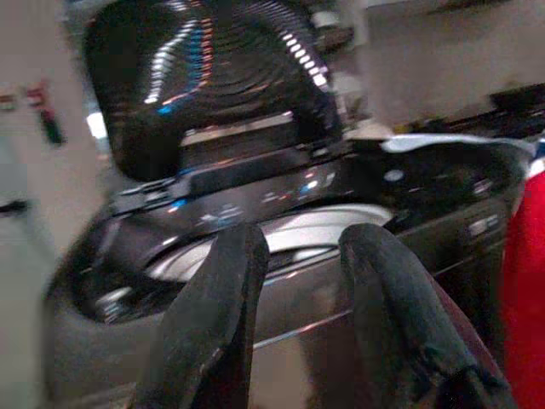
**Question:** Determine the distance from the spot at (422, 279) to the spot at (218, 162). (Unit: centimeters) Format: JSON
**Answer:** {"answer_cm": 60.2}

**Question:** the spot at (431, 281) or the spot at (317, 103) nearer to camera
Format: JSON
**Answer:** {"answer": "spot at (431, 281)"}

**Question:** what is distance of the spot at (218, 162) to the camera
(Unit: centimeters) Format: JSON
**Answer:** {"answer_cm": 64.8}

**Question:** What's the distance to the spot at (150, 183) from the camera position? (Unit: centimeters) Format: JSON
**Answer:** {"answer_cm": 60.7}

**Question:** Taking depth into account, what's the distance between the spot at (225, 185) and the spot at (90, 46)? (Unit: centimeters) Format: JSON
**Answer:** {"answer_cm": 32.0}

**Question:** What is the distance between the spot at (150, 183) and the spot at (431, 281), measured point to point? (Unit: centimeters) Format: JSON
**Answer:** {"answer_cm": 59.2}

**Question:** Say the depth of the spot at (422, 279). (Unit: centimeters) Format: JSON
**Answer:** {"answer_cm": 6.9}

